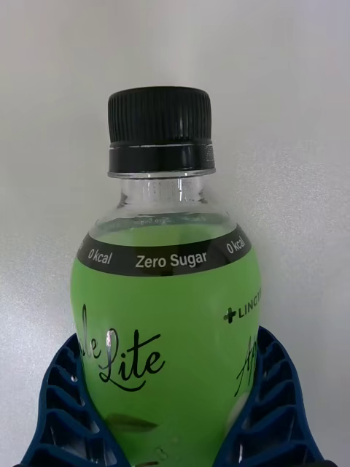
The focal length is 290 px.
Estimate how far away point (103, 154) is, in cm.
12.6
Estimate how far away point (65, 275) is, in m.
0.143
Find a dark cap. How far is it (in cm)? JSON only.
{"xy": [160, 128], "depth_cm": 8.2}
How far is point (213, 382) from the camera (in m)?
0.085
